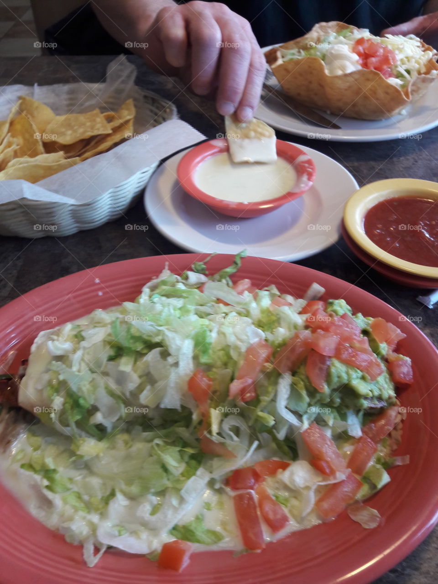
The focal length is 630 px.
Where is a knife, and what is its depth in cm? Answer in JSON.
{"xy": [301, 108], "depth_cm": 61.1}
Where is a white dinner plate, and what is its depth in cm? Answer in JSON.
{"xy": [252, 232], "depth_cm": 49.0}
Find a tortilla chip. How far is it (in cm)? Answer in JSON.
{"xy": [76, 127], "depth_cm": 51.9}
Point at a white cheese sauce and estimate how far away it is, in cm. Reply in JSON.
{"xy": [244, 179], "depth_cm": 51.5}
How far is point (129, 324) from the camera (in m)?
0.366
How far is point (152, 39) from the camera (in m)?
0.599
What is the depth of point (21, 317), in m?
0.399
